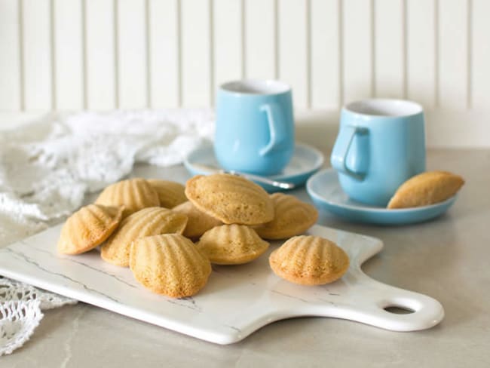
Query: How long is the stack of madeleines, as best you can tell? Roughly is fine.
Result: 23 centimetres.
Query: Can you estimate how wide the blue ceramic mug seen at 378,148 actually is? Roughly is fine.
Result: 9 centimetres.
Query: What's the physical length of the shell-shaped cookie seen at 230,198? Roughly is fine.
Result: 8 centimetres.
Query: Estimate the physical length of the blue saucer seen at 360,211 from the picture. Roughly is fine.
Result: 13 centimetres.
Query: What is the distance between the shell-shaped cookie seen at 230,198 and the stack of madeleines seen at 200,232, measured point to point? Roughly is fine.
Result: 4 centimetres.
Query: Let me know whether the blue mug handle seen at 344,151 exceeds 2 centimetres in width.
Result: Yep.
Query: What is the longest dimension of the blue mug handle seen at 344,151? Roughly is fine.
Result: 5 centimetres.
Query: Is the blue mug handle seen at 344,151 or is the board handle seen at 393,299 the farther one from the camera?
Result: The blue mug handle.
